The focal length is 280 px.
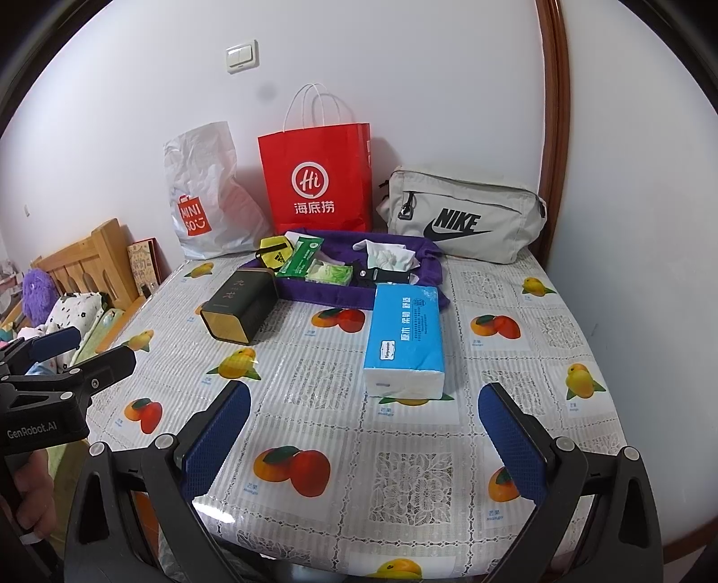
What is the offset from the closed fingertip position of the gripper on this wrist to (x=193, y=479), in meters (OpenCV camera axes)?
(-0.051, 0.014, -0.072)

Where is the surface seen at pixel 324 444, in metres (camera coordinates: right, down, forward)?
(-0.044, 0.149, 0.268)

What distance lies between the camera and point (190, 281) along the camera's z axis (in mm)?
548

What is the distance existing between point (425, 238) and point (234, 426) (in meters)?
0.533

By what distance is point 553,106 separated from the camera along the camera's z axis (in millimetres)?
437

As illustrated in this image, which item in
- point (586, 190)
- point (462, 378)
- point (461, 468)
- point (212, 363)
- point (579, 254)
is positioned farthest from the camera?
point (579, 254)

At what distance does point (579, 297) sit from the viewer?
1.745 feet

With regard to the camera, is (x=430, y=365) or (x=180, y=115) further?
(x=180, y=115)

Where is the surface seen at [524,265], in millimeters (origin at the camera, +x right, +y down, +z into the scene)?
(358, -90, 543)

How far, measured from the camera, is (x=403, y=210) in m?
0.569

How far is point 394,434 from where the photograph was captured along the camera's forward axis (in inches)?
10.73

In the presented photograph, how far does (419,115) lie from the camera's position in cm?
54.7

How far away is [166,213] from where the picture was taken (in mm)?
722

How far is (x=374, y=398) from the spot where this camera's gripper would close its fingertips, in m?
0.199

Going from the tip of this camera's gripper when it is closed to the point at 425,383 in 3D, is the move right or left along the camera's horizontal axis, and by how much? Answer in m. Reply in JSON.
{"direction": "right", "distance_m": 0.065}

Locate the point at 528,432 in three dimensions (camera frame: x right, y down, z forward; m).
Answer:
(0.053, 0.041, 0.071)

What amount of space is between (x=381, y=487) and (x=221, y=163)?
630 millimetres

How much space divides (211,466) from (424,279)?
40.1cm

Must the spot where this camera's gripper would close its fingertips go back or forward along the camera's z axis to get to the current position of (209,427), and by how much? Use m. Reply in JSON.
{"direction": "back", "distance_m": 0.057}

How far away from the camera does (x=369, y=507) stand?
210 mm

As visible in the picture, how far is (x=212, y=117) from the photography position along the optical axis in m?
0.546

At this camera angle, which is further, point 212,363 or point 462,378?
point 212,363

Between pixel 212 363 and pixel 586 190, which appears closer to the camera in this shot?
pixel 212 363

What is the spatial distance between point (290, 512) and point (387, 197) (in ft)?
2.047

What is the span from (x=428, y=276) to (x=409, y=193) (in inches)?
8.68

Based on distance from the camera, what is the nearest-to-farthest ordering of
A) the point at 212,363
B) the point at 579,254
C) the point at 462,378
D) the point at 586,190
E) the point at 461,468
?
the point at 461,468, the point at 462,378, the point at 212,363, the point at 586,190, the point at 579,254

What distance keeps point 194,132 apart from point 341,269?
0.432m
